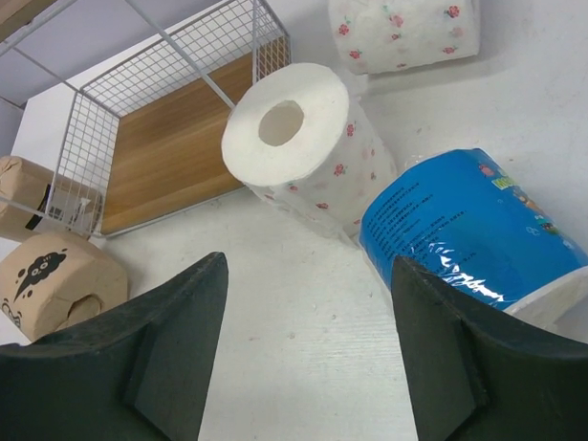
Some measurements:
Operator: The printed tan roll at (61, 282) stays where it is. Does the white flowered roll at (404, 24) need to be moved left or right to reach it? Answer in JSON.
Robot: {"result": "left"}
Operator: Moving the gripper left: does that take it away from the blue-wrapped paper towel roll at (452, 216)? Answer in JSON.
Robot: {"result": true}
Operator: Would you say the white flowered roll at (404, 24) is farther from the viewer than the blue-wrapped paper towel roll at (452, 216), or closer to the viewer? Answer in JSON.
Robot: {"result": "farther"}
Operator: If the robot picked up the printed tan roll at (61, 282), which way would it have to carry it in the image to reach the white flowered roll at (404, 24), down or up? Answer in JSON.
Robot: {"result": "up"}
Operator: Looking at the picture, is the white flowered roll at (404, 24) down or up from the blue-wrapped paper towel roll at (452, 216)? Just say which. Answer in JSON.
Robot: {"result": "up"}
